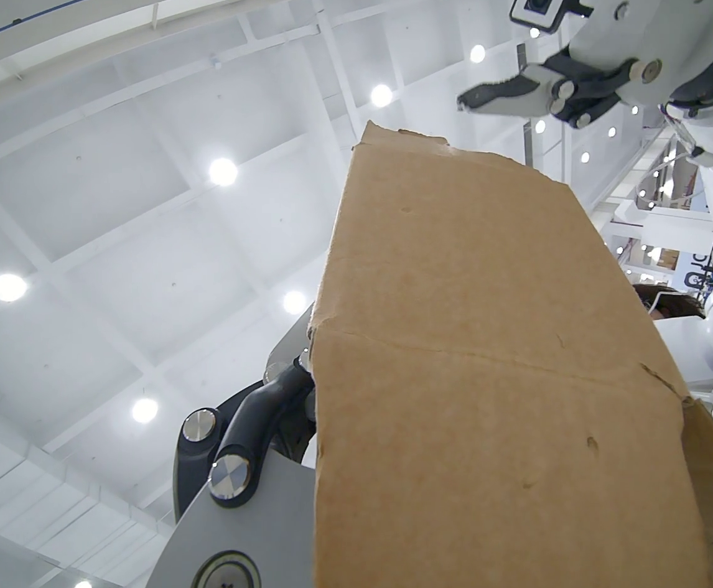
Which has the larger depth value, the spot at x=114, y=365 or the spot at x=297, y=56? That's the spot at x=114, y=365.
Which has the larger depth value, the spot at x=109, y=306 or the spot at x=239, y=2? That's the spot at x=109, y=306.
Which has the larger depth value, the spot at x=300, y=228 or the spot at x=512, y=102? That's the spot at x=300, y=228.
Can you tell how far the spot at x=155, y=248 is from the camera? 3.7 metres.
